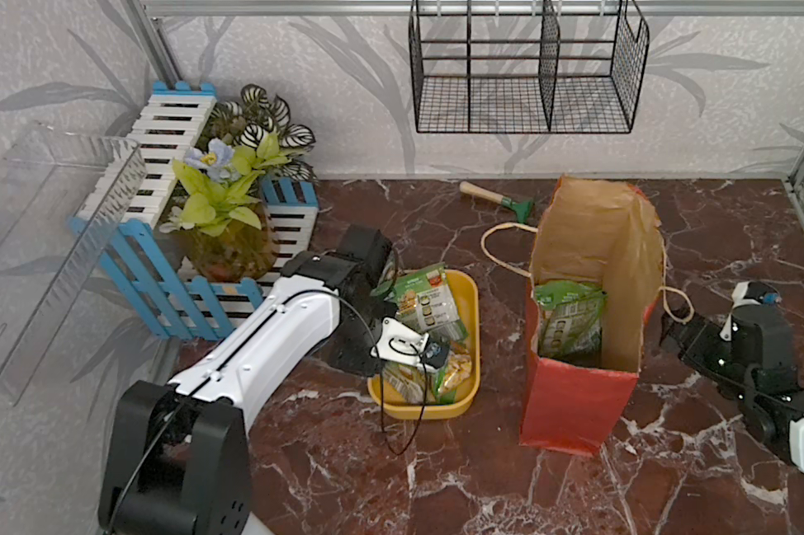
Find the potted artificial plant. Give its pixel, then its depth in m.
(224, 211), 0.851 m
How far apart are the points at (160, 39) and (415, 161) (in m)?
0.496
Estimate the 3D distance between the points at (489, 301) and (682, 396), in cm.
34.5
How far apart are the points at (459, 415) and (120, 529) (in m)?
0.518
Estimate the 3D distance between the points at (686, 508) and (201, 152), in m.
0.841
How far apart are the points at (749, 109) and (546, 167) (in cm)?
40.4
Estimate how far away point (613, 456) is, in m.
0.879
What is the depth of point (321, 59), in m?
1.064
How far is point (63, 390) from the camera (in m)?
0.825
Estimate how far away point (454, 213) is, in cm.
119.1
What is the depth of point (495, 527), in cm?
81.8
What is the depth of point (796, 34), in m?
1.036
